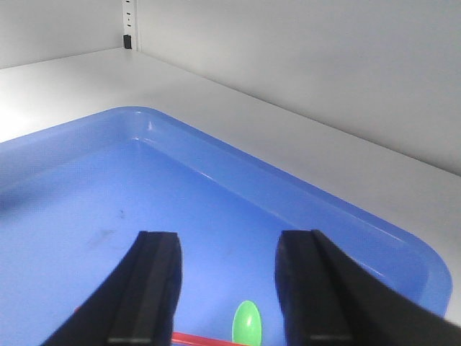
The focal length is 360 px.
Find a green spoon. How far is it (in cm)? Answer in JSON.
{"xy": [247, 326], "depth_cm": 20.6}
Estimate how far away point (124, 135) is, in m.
0.36
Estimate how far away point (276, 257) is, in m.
0.11
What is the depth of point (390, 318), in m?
0.07
